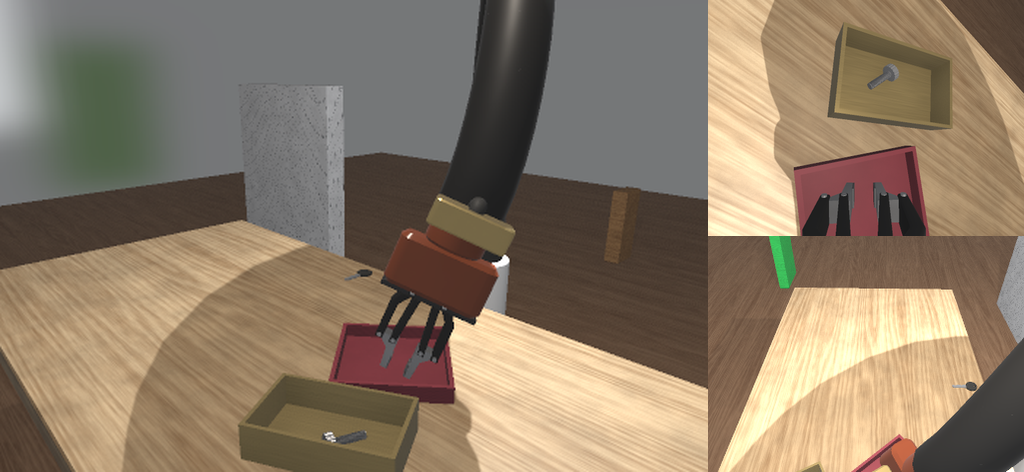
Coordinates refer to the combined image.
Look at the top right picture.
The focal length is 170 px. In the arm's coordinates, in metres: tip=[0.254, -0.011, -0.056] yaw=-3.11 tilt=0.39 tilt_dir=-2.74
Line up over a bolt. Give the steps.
Bolt: at (888, 74)
Spot straight below the gripper: (859, 187)
Gap right in the picture ~ 0.031 m
Gap up in the picture ~ 0.121 m
Picture right, in the arm's axes = (cos(yaw), sin(yaw)) = (cos(-3.11), sin(-3.11)) = (-1.000, -0.032)
Picture up, in the arm's axes = (-sin(yaw), cos(yaw)) = (0.032, -1.000)
Move = gap right * picture right + gap up * picture up = 0.031 * (-1.000, -0.032) + 0.121 * (0.032, -1.000) = (-0.027, -0.122) m
New position = tip + move = (0.254, -0.011) + (-0.027, -0.122) = (0.227, -0.133) m
Distance to move = sqrt((-0.027)**2 + (-0.122)**2) = 0.125 m
Lined up before the move (within 0.02 m)? 0.125 >= 0.02, so no
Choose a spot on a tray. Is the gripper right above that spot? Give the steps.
Tray: at (863, 176)
Spot straight below the gripper: (859, 187)
Gap right in the picture ~ 0.005 m
Gap up in the picture ~ 0.011 m
Picture right, in the arm's axes = (cos(yaw), sin(yaw)) = (cos(-3.11), sin(-3.11)) = (-1.000, -0.032)
Picture up, in the arm's axes = (-sin(yaw), cos(yaw)) = (0.032, -1.000)
Move = gap right * picture right + gap up * picture up = 0.005 * (-1.000, -0.032) + 0.011 * (0.032, -1.000) = (-0.005, -0.011) m
New position = tip + move = (0.254, -0.011) + (-0.005, -0.011) = (0.249, -0.022) m
Distance to move = sqrt((-0.005)**2 + (-0.011)**2) = 0.012 m
Lined up (within 0.02 m)? 0.012 < 0.02, so yes
